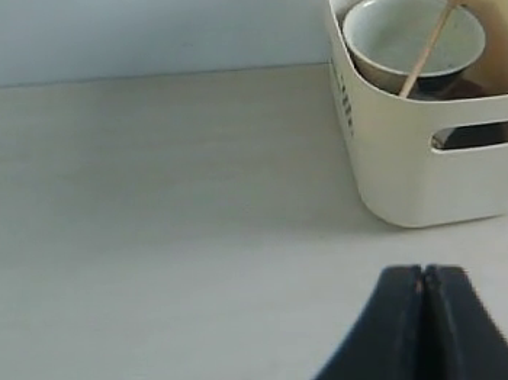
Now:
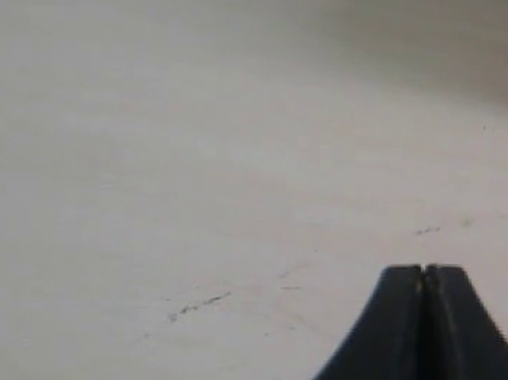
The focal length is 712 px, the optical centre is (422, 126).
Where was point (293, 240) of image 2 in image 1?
out of view
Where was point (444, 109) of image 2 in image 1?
[209, 258]
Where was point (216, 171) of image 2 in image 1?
out of view
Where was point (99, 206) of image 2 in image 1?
out of view
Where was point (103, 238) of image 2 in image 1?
out of view
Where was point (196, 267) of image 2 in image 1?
out of view
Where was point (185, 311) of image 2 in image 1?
out of view
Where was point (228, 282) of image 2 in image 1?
out of view
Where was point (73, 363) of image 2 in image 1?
out of view
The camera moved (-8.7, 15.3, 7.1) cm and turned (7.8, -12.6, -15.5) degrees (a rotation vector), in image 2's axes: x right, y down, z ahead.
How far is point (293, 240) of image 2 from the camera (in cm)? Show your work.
Same point in image 1: out of view, so can't triangulate
Depth by eye ≈ 36.2 cm
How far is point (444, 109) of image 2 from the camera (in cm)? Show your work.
Same point in image 1: (209, 258)
Lens distortion: small
With the camera's turn undone = (209, 258) rotated by (-7.8, 12.6, 15.5) degrees = (327, 311)
Disparity in y = 311 - 109 = 202 px
Pixels from centre = 311 - 126 = 185 px
Depth = (focal length × move down - pixels from centre × move ahead) / disparity = (712 × 15.3 - 185 × 7.1) / 202 = (10893.6 - 1313.5) / 202 = 9580.1 / 202 = 47.4 cm
